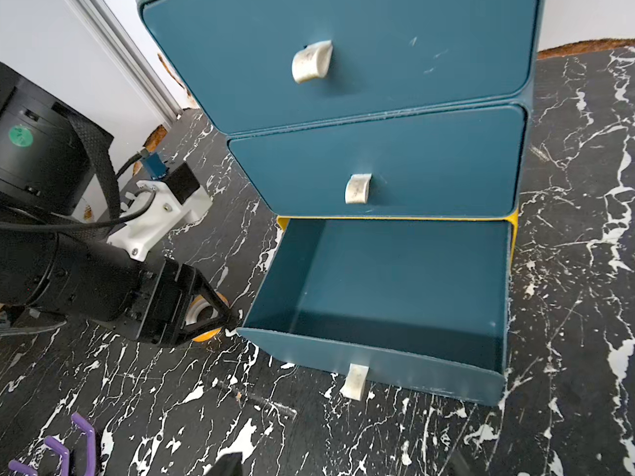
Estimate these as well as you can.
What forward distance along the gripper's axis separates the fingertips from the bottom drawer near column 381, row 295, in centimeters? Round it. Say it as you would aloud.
Twenty centimetres.

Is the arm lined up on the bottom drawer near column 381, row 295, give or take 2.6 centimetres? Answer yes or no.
No.

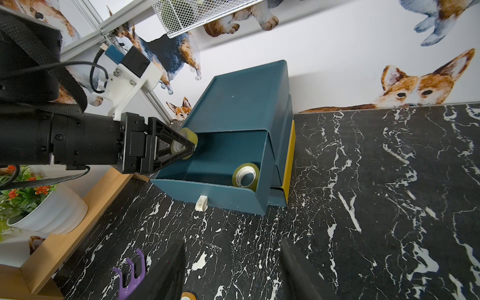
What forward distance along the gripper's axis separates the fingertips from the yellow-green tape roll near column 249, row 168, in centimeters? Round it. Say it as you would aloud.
Eighteen centimetres.

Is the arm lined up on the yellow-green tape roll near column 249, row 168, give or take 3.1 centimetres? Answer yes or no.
No.

